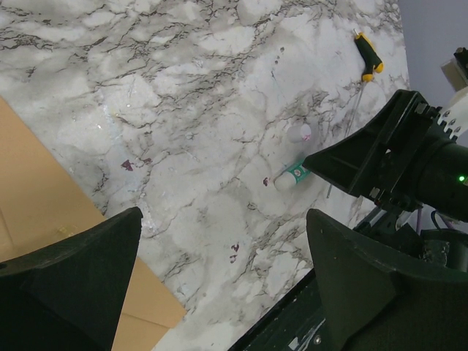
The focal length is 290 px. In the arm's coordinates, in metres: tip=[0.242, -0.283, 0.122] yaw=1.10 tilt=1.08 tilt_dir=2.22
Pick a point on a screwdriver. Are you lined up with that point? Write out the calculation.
Screwdriver: pixel (374, 65)
Spot straight below the gripper: (144, 206)
Gap right in the image ≈ 0.364 m
Gap up in the image ≈ 0.212 m
Image right, in the arm's axes = (cos(yaw), sin(yaw)) = (cos(1.10), sin(1.10)) = (0.454, 0.891)
Image up, in the arm's axes = (-sin(yaw), cos(yaw)) = (-0.891, 0.454)
Move = gap right · image right + gap up · image up = 0.364 · (0.454, 0.891) + 0.212 · (-0.891, 0.454) = (-0.024, 0.421) m
New position = tip + move = (0.242, -0.283) + (-0.024, 0.421) = (0.218, 0.138) m
Distance to move = √((-0.024)² + 0.421²) = 0.422 m
Lined up (within 0.02 m)? 0.422 ≥ 0.02, so no
